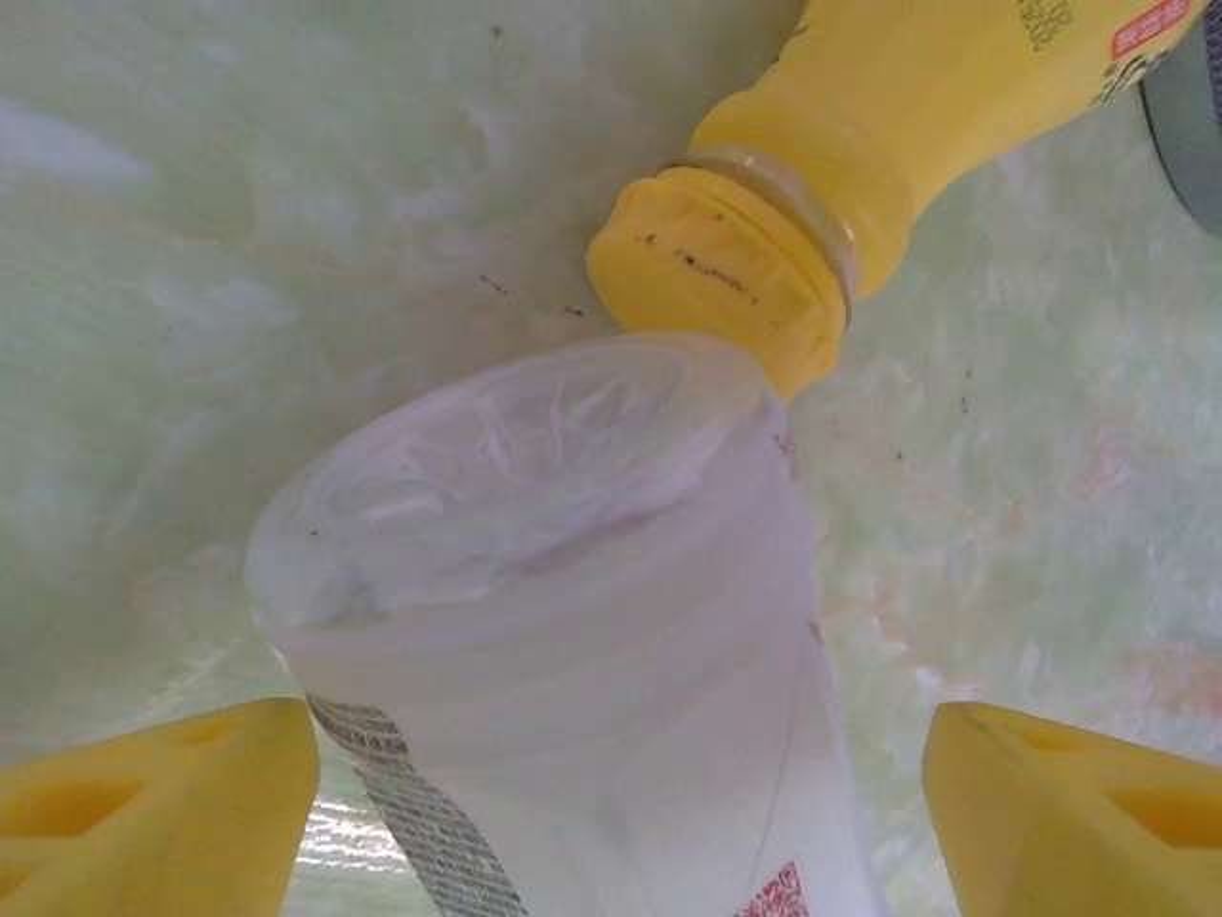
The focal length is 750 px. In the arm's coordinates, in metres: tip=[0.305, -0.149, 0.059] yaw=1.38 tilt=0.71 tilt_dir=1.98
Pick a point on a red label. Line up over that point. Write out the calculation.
Red label: pixel (1142, 33)
Spot straight below the gripper: (619, 692)
Gap right in the picture ~ 0.090 m
Gap up in the picture ~ 0.095 m
Picture right, in the arm's axes = (cos(yaw), sin(yaw)) = (cos(1.38), sin(1.38)) = (0.190, 0.982)
Picture up, in the arm's axes = (-sin(yaw), cos(yaw)) = (-0.982, 0.190)
Move = gap right * picture right + gap up * picture up = 0.090 * (0.190, 0.982) + 0.095 * (-0.982, 0.190) = (-0.076, 0.106) m
Goal = tip + move = (0.305, -0.149) + (-0.076, 0.106) = (0.229, -0.043) m
Length of the move = sqrt((-0.076)**2 + 0.106**2) = 0.130 m
Already lined up (within 0.02 m)? 0.130 >= 0.02, so no
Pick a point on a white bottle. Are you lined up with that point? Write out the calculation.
White bottle: pixel (537, 591)
Spot straight below the gripper: (619, 692)
Gap right in the picture ~ -0.020 m
Gap up in the picture ~ 0.022 m
Picture right, in the arm's axes = (cos(yaw), sin(yaw)) = (cos(1.38), sin(1.38)) = (0.190, 0.982)
Picture up, in the arm's axes = (-sin(yaw), cos(yaw)) = (-0.982, 0.190)
Move = gap right * picture right + gap up * picture up = -0.020 * (0.190, 0.982) + 0.022 * (-0.982, 0.190) = (-0.025, -0.015) m
Goal = tip + move = (0.305, -0.149) + (-0.025, -0.015) = (0.280, -0.164) m
Length of the move = sqrt((-0.025)**2 + (-0.015)**2) = 0.029 m
Lined up (within 0.02 m)? 0.029 >= 0.02, so no
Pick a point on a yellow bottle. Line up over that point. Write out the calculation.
Yellow bottle: pixel (799, 190)
Spot straight below the gripper: (619, 692)
Gap right in the picture ~ 0.035 m
Gap up in the picture ~ 0.067 m
Picture right, in the arm's axes = (cos(yaw), sin(yaw)) = (cos(1.38), sin(1.38)) = (0.190, 0.982)
Picture up, in the arm's axes = (-sin(yaw), cos(yaw)) = (-0.982, 0.190)
Move = gap right * picture right + gap up * picture up = 0.035 * (0.190, 0.982) + 0.067 * (-0.982, 0.190) = (-0.059, 0.047) m
Goal = tip + move = (0.305, -0.149) + (-0.059, 0.047) = (0.246, -0.102) m
Length of the move = sqrt((-0.059)**2 + 0.047**2) = 0.075 m
Already lined up (within 0.02 m)? 0.075 >= 0.02, so no
